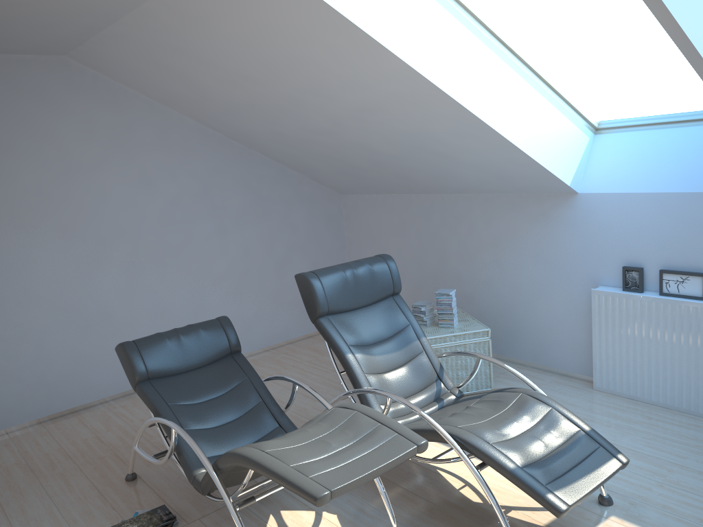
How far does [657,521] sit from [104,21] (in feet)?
14.2

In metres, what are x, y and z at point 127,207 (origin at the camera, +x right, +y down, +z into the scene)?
(-1.97, -0.49, 5.34)

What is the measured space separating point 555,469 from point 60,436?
12.3 ft

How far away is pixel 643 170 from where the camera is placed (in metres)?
4.30

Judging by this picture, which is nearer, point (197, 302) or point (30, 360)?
point (30, 360)

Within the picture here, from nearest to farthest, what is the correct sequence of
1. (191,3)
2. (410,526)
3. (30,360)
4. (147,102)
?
1. (410,526)
2. (191,3)
3. (30,360)
4. (147,102)

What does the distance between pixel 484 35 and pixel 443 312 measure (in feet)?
6.95

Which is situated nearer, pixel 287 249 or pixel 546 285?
pixel 546 285

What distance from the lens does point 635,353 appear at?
4.38 metres

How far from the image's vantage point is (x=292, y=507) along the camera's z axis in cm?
349

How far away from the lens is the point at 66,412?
5.16 metres

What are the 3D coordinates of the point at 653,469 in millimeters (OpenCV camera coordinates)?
(1753, 1195, 3538)

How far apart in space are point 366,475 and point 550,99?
303 centimetres

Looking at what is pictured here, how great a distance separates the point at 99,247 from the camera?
5.22 meters

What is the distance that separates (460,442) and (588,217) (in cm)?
238

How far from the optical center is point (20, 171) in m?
4.79

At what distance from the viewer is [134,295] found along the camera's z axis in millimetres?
5451

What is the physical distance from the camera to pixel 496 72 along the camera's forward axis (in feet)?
12.8

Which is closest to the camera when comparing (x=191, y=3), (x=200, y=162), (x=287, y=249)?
(x=191, y=3)

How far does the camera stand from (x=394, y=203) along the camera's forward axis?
20.4 ft

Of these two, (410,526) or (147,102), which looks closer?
(410,526)

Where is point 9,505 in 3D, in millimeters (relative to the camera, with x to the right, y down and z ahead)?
(-2132, 1508, 3793)

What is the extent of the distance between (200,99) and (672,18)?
12.0 ft
